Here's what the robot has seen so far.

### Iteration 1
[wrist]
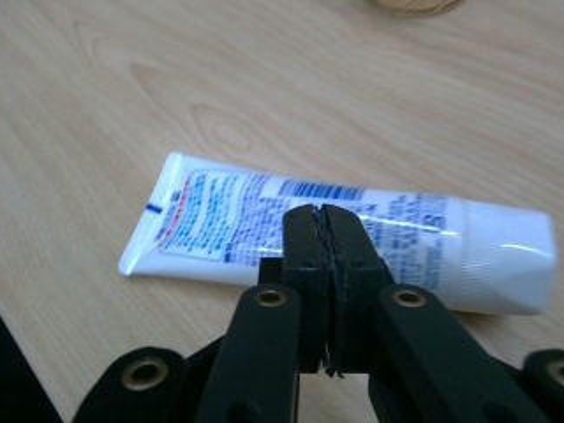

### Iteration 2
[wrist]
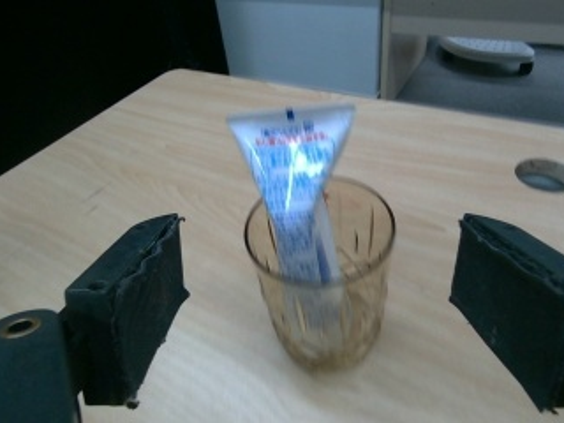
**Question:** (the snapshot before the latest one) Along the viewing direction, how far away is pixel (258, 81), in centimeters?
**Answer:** 21.2 cm.

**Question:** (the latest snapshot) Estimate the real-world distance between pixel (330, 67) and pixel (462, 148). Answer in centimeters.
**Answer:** 103.1 cm.

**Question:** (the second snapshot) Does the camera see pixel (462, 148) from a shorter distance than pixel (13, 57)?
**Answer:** Yes.

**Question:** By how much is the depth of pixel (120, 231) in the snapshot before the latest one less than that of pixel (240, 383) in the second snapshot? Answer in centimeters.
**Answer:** 6.5 cm.

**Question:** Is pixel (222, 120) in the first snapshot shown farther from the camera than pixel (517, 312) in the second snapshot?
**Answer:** Yes.

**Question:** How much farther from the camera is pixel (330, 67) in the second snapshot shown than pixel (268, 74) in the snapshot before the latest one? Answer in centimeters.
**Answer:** 110.6 cm.

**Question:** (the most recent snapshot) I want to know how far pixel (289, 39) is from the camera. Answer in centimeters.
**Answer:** 132.2 cm.

